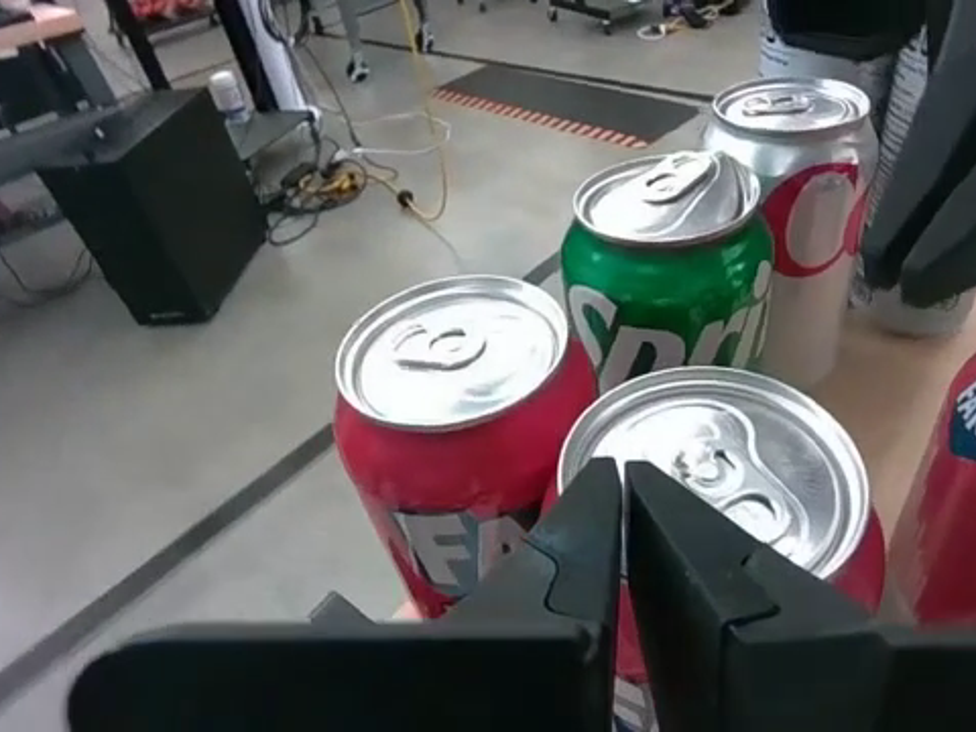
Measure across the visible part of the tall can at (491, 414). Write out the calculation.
Physical size ≈ 5.9 cm
Edges: (357, 486), (589, 363)
Size in pixels = sqrt((589 - 357)^2 + (486 - 363)^2) = 263 px
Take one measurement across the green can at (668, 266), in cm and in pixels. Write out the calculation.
Physical size ≈ 6.0 cm
Edges: (565, 284), (771, 249)
Size in pixels = sqrt((771 - 565)^2 + (284 - 249)^2) = 209 px
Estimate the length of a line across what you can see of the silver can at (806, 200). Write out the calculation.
Physical size ≈ 10.5 cm
Edges: (775, 79), (841, 331)
Size in pixels = sqrt((841 - 775)^2 + (331 - 79)^2) = 260 px
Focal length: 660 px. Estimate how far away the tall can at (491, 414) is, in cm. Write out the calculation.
Depth = focal length * physical size / size in pixels = 660 * 5.9 / 263 = 14.8 cm
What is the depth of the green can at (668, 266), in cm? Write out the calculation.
Depth = focal length * physical size / size in pixels = 660 * 6.0 / 209 = 18.9 cm
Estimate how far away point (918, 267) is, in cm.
10.3
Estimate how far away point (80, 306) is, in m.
2.263
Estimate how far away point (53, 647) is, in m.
1.319
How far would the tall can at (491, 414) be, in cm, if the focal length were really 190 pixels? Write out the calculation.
Depth = focal length * physical size / size in pixels = 190 * 5.9 / 263 = 4.3 cm
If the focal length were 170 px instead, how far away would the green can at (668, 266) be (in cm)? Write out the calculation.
Depth = focal length * physical size / size in pixels = 170 * 6.0 / 209 = 4.9 cm
